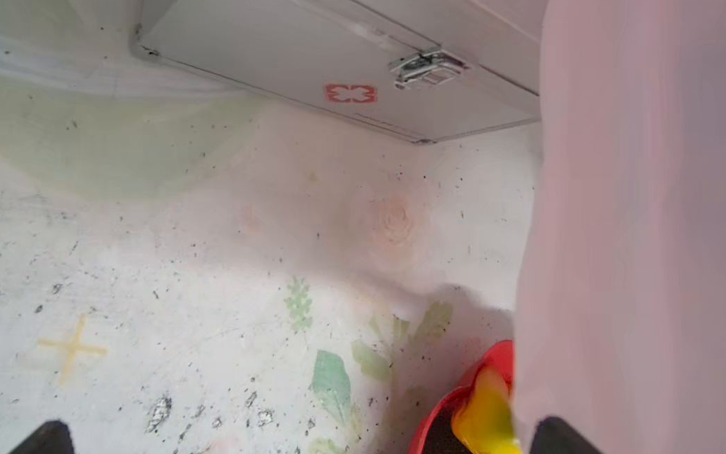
Input: Could you estimate how far the spot at pixel (13, 345) is from the camera? (in millimetres) Just the number.
Output: 204
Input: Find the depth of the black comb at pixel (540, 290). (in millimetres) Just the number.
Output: no black comb visible
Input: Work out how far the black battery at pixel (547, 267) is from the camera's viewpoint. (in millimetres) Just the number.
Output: not in the image
